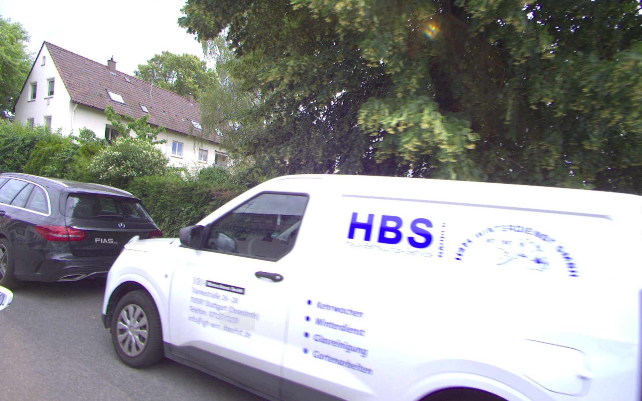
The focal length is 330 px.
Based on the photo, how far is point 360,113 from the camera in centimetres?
300

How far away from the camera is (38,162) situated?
514 inches

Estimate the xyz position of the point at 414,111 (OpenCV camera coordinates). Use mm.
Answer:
(723, -742, 2592)

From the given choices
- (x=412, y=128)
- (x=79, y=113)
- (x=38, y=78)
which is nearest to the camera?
(x=412, y=128)

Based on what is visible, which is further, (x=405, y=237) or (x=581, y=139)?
(x=581, y=139)

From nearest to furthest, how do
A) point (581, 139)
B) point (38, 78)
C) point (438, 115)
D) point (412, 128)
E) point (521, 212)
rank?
point (521, 212), point (438, 115), point (412, 128), point (581, 139), point (38, 78)

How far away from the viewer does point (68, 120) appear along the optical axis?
77.1ft

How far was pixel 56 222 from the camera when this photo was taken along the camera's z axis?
396cm

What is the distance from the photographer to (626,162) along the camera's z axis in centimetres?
352

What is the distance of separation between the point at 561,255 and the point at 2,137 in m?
19.8

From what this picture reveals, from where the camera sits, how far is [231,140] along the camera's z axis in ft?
89.8

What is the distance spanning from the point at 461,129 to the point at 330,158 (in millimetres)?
3250

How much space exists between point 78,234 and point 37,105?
3002cm

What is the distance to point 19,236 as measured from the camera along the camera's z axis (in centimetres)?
389

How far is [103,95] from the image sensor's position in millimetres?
26338

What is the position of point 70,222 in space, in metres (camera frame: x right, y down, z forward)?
(-3.01, 0.15, 3.93)

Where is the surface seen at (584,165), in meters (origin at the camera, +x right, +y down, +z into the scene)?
(2.98, -0.48, 3.75)

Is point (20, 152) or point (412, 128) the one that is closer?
point (412, 128)

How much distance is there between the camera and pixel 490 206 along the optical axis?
1.85 meters

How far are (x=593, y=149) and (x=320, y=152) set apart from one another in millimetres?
3184

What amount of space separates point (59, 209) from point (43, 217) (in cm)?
18

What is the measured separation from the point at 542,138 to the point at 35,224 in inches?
231

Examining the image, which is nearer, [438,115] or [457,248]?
[457,248]
